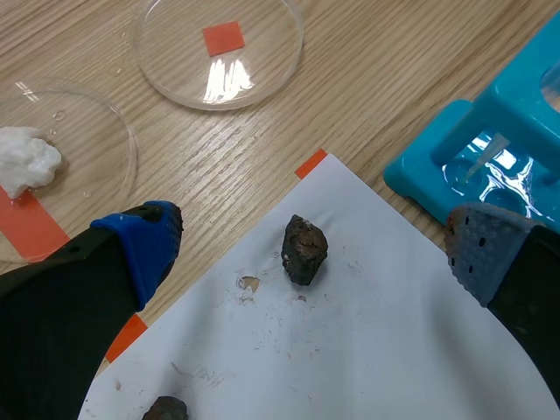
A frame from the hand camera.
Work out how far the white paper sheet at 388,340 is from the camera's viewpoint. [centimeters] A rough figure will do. 15 cm
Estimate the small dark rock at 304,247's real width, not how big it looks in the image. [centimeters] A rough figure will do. 2 cm
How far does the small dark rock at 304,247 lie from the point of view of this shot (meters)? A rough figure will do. 0.14 m
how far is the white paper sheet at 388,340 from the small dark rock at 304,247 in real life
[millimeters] 56 mm
